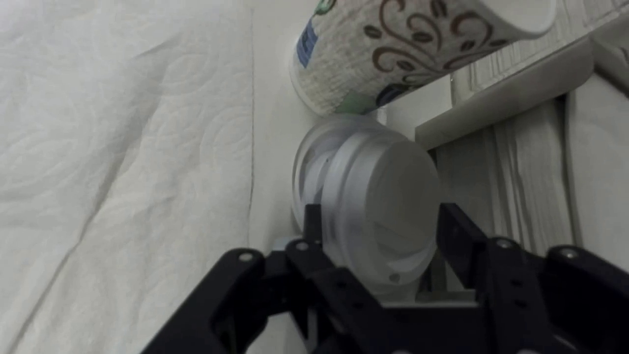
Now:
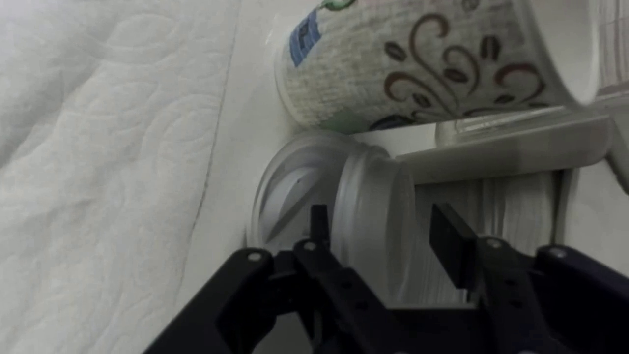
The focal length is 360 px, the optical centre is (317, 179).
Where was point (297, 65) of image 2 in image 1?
[305, 66]
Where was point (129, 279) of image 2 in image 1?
[210, 251]
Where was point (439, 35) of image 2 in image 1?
[400, 9]
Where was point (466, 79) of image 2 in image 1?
[431, 38]
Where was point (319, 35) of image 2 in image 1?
[316, 37]
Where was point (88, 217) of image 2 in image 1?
[173, 209]
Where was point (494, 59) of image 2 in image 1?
[444, 15]
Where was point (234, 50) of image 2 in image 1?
[255, 67]
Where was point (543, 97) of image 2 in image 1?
[496, 35]
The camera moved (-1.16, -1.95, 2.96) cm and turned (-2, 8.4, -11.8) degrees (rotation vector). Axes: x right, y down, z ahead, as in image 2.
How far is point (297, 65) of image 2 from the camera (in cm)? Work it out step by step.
In image 1: (305, 66)
Lens distortion: small
With the camera's turn undone = (305, 66) rotated by (2, -8.4, 11.8) degrees = (277, 45)
Parallax in x = 277 - 297 = -20 px
Pixels from centre = 277 - 317 = -40 px
Depth = (focal length * move right - pixels from centre * move ahead) / parallax = (360 * (-1.16) - (-40) * 2.96) / (-20) = (-417.6 - (-118.4)) / (-20) = -299.2 / (-20) = 15.0 cm
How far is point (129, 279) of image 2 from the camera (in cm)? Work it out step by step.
In image 1: (210, 251)
Lens distortion: small
With the camera's turn undone = (210, 251) rotated by (2, -8.4, 11.8) degrees = (138, 212)
Parallax in y = 212 - 279 = -67 px
Pixels from centre = 212 - 179 = 33 px
Depth = (focal length * move down - pixels from centre * move ahead) / parallax = (360 * (-1.95) - 33 * 2.96) / (-67) = (-702 - 97.68) / (-67) = -799.68 / (-67) = 11.9 cm
